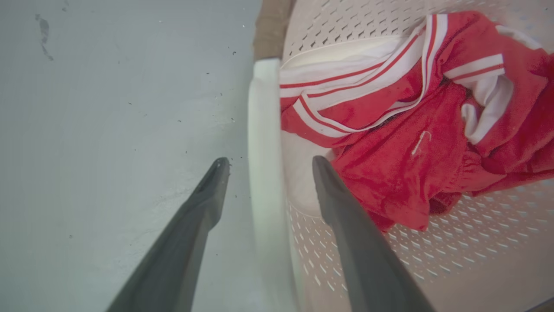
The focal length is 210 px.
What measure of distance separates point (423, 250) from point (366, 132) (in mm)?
128

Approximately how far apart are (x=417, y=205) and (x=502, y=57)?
144 millimetres

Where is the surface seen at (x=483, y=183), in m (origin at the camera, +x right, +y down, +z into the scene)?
(0.197, 0.033, 0.194)

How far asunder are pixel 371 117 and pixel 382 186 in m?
0.071

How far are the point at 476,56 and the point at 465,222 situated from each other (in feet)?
0.546

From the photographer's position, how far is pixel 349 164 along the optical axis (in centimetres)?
22.3

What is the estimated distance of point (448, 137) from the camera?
0.197 m

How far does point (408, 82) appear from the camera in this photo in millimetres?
211

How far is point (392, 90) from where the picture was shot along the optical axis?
0.212 metres

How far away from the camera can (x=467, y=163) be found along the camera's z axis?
0.195m

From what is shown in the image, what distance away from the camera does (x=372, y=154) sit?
214 millimetres

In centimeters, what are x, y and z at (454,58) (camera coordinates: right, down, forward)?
(16.9, -8.6, 19.4)

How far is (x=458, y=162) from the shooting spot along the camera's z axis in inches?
7.53

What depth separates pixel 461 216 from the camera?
0.738 ft

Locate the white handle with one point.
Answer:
(265, 173)
